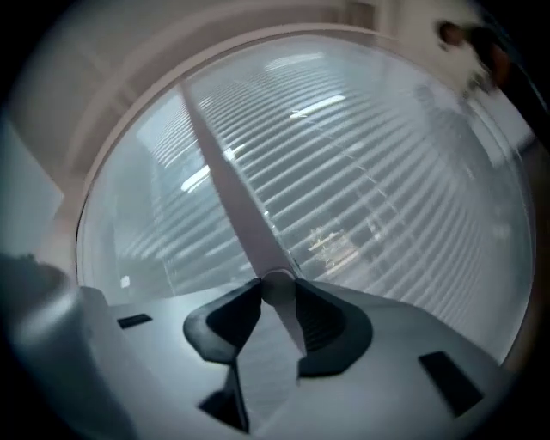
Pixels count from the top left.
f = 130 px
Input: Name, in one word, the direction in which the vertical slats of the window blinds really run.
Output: Horizontally.
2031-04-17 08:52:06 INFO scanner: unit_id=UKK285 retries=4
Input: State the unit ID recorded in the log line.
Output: The unit ID is UKK285.
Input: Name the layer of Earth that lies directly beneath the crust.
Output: The mantle lies directly beneath Earth's crust.
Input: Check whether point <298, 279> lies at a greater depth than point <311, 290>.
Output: yes
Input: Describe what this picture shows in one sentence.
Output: A gripper with dark fingertips is held in front of a window with horizontal blinds, seen through a fisheye lens, with a person at the upper right.
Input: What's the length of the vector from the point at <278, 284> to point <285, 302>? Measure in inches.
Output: 0.7 in
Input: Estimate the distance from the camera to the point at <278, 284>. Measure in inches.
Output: 4.1 in
